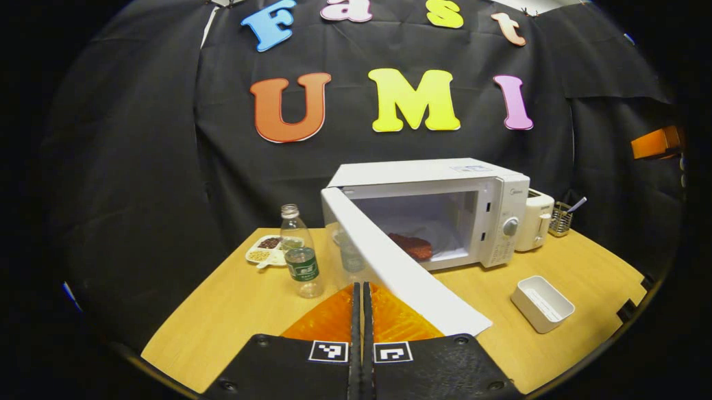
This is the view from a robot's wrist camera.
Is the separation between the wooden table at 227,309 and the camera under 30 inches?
yes
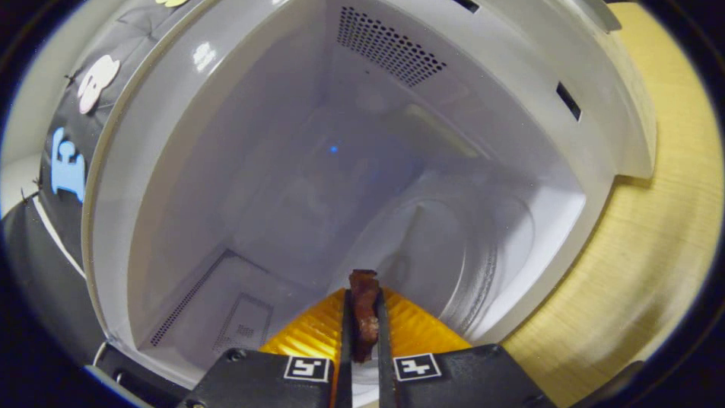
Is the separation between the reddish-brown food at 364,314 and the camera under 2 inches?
no
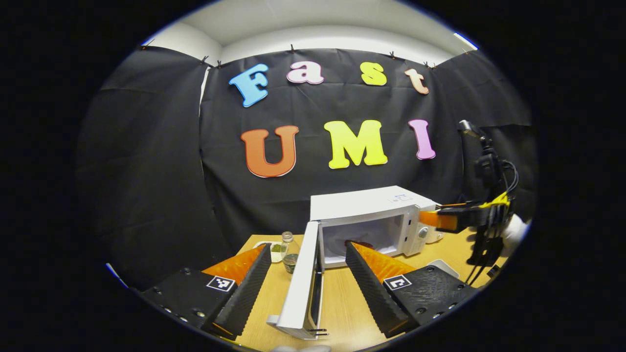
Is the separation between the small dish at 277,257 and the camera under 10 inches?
no
